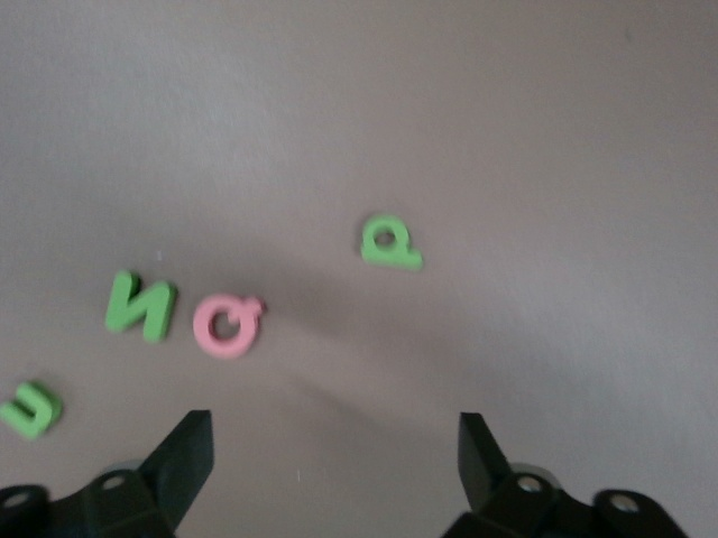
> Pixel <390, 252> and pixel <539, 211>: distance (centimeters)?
Around 8.5 centimeters.
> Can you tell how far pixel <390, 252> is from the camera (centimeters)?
Around 23.0 centimeters.
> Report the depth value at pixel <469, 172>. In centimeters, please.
Around 23.4 centimeters.
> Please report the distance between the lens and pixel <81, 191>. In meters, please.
Around 0.228 meters.
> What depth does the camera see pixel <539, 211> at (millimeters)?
Around 237 millimeters.
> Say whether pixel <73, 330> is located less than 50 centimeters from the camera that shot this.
Yes.
